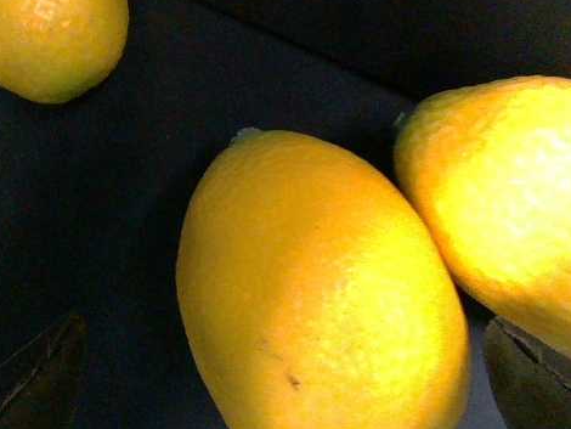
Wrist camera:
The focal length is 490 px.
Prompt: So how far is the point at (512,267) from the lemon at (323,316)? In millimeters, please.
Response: 44 mm

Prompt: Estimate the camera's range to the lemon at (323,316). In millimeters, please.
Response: 85 mm

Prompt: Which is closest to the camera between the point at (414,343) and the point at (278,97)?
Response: the point at (414,343)

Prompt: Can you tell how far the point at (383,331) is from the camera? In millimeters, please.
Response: 86 mm

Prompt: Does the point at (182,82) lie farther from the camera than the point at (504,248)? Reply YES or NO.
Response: YES

